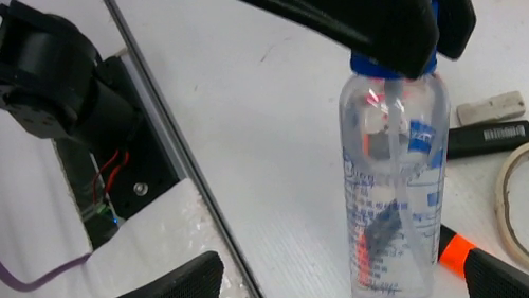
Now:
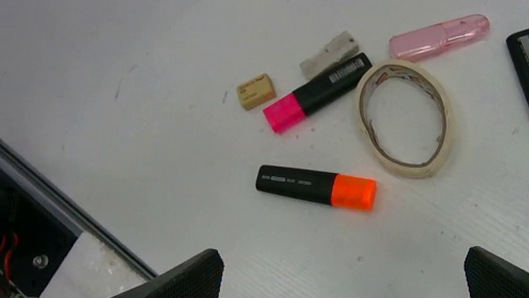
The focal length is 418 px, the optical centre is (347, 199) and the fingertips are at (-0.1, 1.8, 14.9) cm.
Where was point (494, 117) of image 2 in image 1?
out of view
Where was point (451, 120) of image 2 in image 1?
out of view
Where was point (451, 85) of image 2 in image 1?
out of view
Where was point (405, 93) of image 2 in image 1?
out of view
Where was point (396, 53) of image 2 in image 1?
out of view
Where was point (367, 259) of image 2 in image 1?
out of view
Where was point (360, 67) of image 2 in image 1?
[519, 134]
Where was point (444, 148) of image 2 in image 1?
out of view
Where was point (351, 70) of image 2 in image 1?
[509, 134]
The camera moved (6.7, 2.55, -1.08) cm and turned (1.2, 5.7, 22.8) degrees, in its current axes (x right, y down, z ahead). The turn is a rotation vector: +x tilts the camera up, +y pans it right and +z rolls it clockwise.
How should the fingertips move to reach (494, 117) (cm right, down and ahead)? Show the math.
Same point in image 1: out of view, so can't triangulate
Depth ≈ 33.5 cm
Right of the camera = (x − centre x) × depth / focal length = (494 − 347) × 33.5 / 418 = 11.8 cm
Down from the camera = (y − centre y) × depth / focal length = (117 − 199) × 33.5 / 418 = -6.6 cm
From the fingertips = (right, down, depth) − fingertips = (11.8, -6.6, 33.5) − (-0.1, 1.8, 14.9) = (11.9, -8.4, 18.6) cm
Is that point where the fingertips would close? no
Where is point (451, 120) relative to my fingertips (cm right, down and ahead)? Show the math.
Same point in image 1: out of view, so can't triangulate
Depth ≈ 32.9 cm
Right of the camera = (x − centre x) × depth / focal length = (451 − 347) × 32.9 / 418 = 8.2 cm
Down from the camera = (y − centre y) × depth / focal length = (120 − 199) × 32.9 / 418 = -6.2 cm
From the fingertips = (right, down, depth) − fingertips = (8.2, -6.2, 32.9) − (-0.1, 1.8, 14.9) = (8.3, -8.0, 18.0) cm
Is that point where the fingertips would close? no
